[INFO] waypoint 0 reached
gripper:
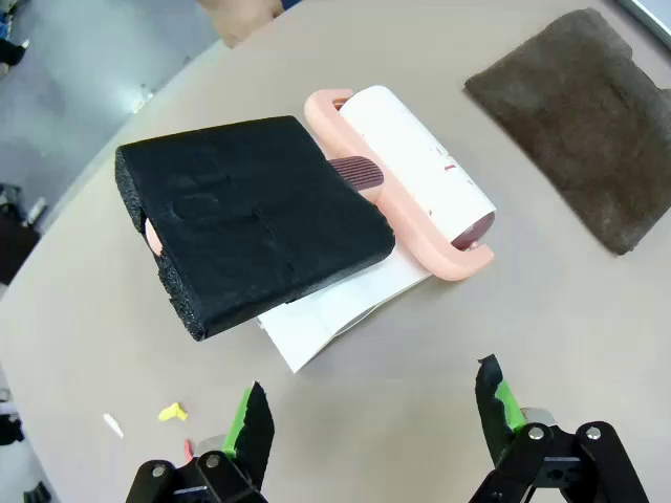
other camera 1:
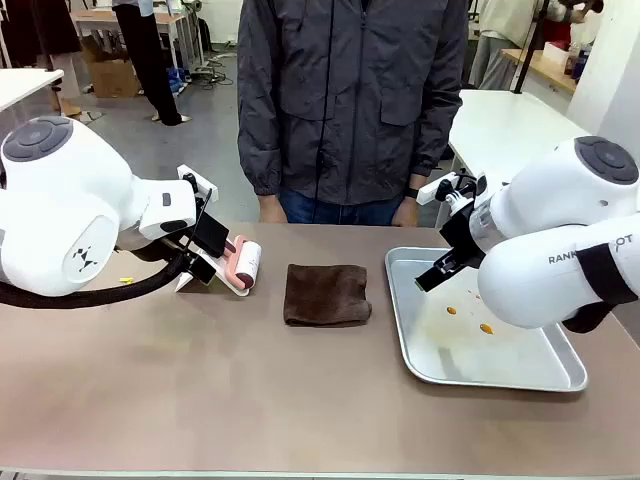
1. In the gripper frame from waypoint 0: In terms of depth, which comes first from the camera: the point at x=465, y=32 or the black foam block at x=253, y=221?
The black foam block at x=253, y=221.
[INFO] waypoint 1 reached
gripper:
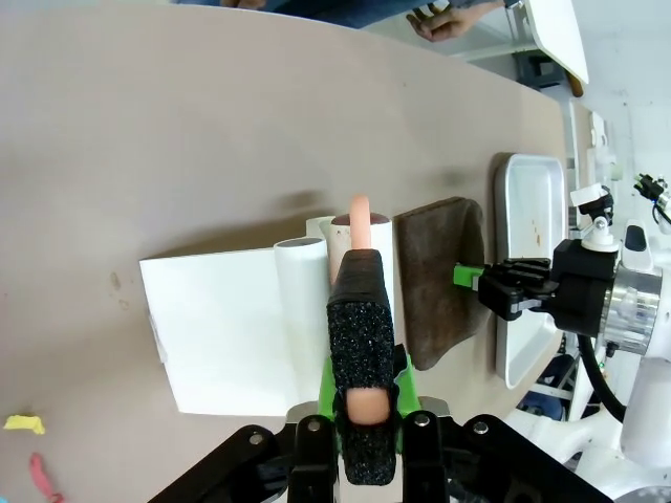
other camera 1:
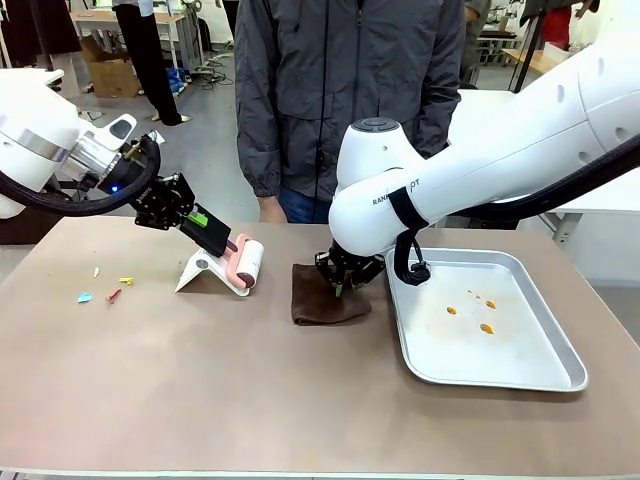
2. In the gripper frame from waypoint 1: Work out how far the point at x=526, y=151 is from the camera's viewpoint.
563mm.
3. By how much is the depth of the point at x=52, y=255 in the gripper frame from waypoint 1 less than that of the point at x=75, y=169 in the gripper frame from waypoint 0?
1017mm.
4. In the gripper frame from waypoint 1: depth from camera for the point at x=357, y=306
106mm.
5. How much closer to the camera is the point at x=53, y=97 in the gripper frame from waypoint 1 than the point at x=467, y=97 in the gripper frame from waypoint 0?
99mm.
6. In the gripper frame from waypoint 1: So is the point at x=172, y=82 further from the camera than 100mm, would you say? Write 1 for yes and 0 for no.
1
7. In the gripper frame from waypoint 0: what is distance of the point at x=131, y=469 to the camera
254mm.
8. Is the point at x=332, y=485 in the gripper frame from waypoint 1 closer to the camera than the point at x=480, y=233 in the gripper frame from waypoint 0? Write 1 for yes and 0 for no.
1
